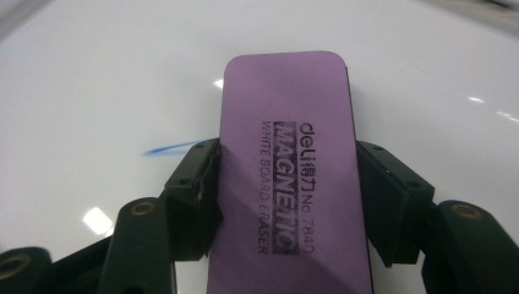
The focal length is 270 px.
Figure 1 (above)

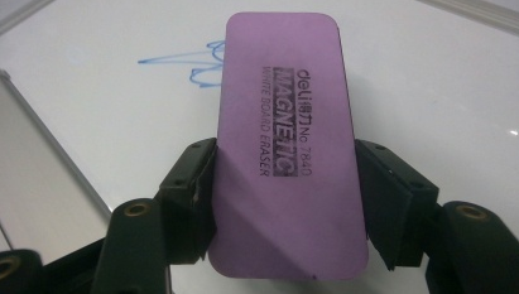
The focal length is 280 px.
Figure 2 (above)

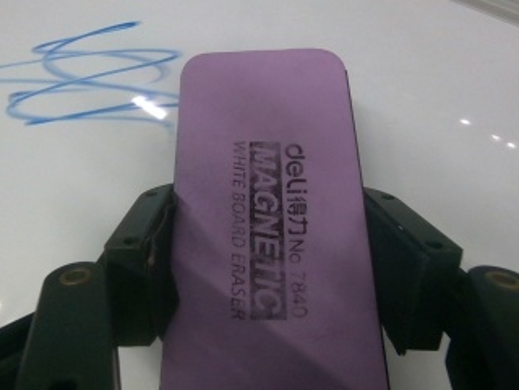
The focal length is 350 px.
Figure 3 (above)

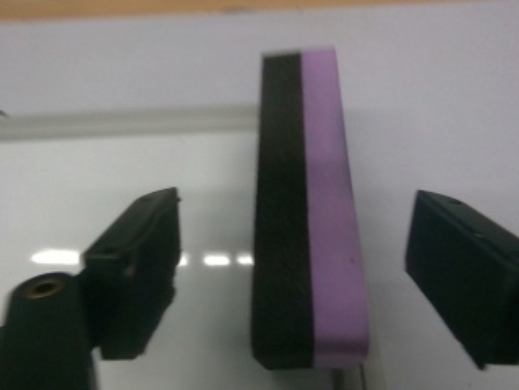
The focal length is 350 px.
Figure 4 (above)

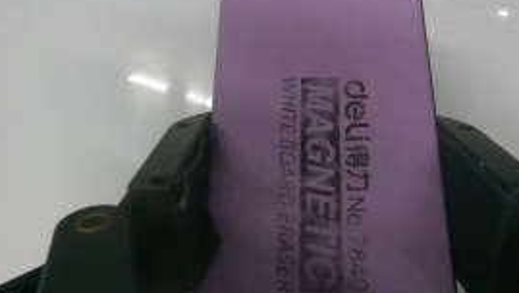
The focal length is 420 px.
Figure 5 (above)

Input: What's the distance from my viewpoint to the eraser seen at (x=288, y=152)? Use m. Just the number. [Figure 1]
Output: 0.085
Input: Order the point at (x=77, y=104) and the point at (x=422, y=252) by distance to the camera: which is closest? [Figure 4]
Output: point at (x=422, y=252)
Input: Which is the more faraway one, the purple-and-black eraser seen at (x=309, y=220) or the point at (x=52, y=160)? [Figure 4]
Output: point at (x=52, y=160)
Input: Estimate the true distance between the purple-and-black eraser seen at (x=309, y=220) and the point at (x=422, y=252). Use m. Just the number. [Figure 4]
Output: 0.030
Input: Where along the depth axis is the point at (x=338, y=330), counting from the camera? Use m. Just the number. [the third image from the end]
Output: 0.078
